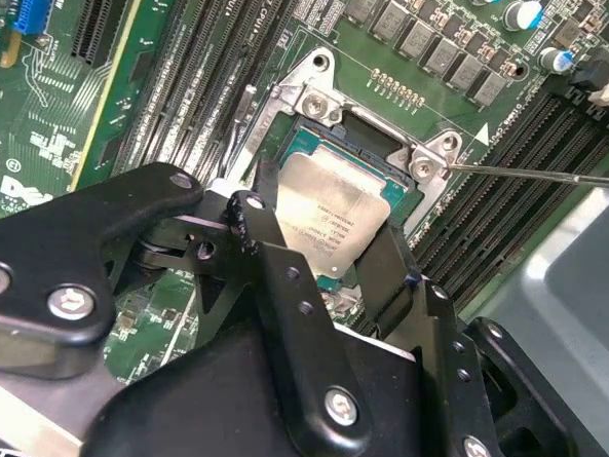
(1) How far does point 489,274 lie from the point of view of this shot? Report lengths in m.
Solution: 0.180 m
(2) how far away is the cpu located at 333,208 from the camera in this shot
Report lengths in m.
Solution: 0.144 m
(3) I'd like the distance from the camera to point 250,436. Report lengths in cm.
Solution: 5.7 cm
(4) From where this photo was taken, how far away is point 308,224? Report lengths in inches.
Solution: 5.8 in
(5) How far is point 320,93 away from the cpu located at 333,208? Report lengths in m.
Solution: 0.040 m
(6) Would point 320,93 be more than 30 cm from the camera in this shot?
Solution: No
